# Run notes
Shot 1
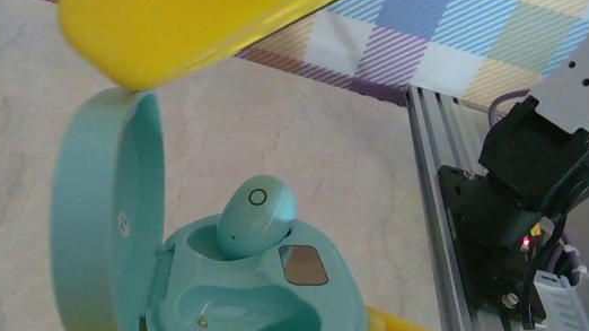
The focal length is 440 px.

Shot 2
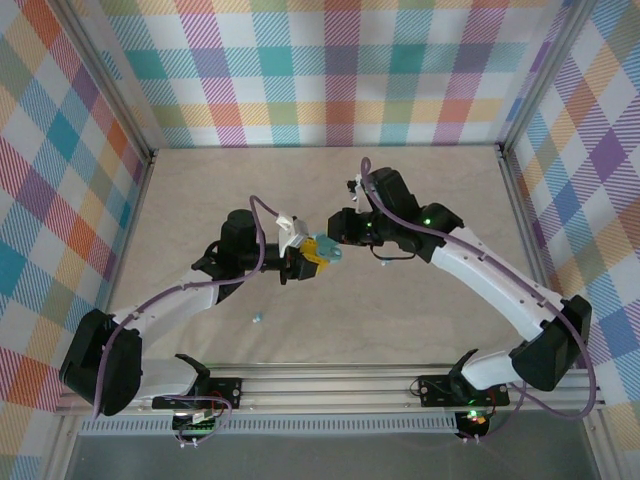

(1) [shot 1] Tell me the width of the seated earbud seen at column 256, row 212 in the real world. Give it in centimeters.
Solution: 1.4 cm.
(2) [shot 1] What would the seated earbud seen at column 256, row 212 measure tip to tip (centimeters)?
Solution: 2.0 cm.
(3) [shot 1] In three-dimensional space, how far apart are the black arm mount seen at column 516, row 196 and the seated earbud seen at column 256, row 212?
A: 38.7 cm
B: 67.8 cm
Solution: A
